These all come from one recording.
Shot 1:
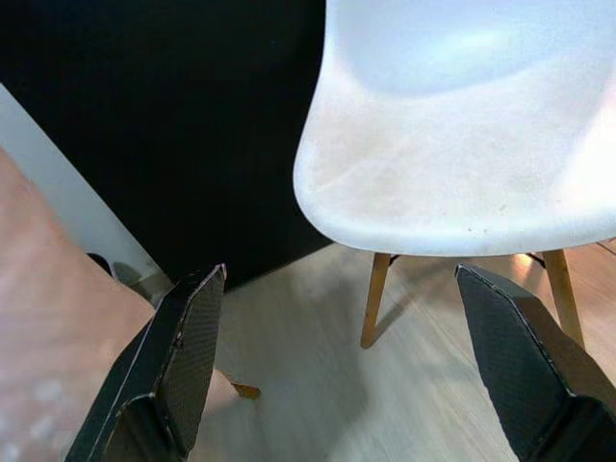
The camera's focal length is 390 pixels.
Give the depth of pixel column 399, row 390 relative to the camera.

70.4cm.

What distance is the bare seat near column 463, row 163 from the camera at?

47.3cm.

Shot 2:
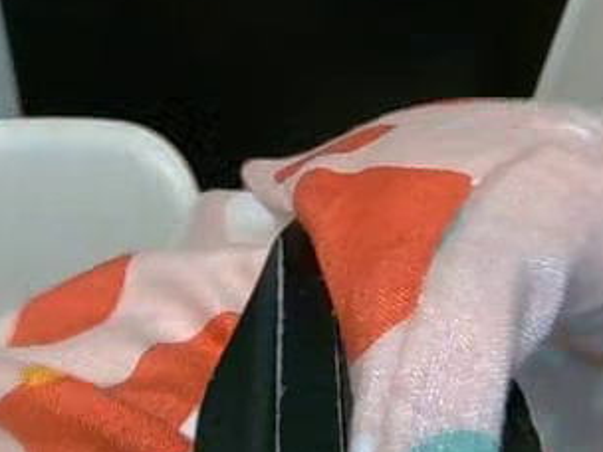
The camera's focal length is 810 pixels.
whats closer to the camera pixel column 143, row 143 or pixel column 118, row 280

Pixel column 118, row 280.

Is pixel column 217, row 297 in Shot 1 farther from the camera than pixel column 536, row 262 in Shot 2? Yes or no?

Yes.

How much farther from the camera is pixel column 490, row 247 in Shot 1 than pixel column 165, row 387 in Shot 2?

26.0cm.

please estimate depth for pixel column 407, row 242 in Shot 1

40.9cm.

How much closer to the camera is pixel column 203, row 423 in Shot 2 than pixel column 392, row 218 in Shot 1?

35.7cm.

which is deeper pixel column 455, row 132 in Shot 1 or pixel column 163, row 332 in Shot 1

Pixel column 455, row 132 in Shot 1.

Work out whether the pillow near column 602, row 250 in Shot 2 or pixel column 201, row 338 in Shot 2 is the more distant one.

Pixel column 201, row 338 in Shot 2.

